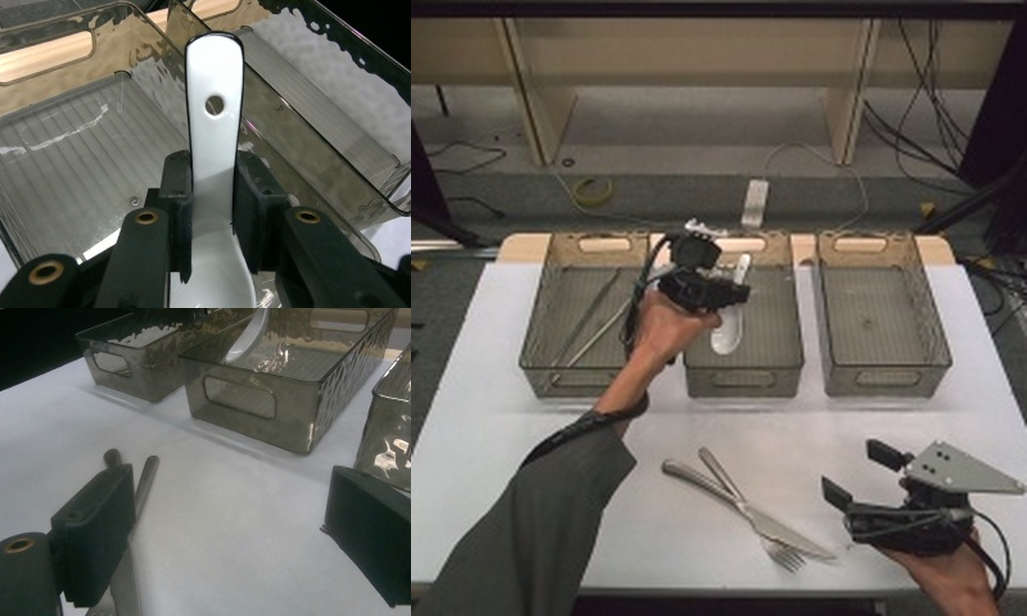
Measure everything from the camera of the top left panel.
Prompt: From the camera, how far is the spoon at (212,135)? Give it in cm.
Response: 8.6cm.

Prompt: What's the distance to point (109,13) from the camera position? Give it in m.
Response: 0.219m.

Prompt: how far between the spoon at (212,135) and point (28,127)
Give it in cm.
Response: 20.8cm.

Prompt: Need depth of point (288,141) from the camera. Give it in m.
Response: 0.225m.

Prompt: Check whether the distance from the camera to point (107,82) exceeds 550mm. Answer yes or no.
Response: No.

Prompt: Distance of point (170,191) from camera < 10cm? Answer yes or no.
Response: Yes.

